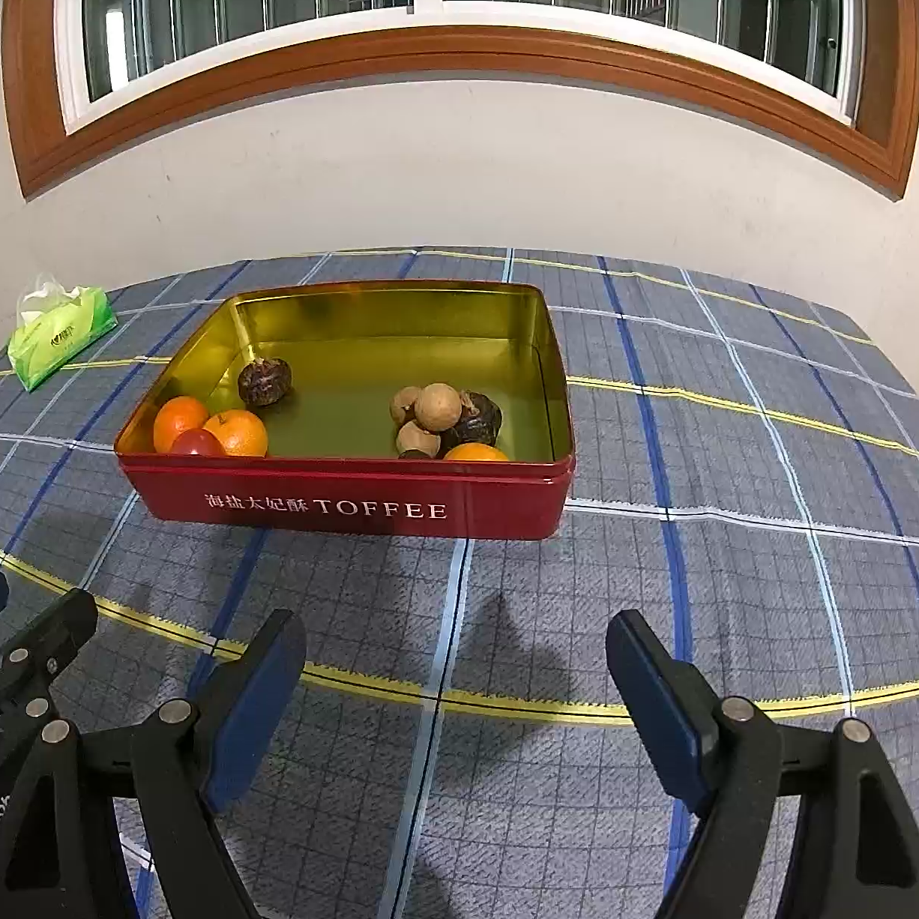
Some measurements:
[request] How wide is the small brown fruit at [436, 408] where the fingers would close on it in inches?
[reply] 0.9 inches
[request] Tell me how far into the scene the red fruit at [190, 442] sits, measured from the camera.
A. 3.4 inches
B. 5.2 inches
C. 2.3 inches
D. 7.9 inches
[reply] D. 7.9 inches
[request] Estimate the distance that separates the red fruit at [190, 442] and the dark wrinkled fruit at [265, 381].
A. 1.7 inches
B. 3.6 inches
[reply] B. 3.6 inches
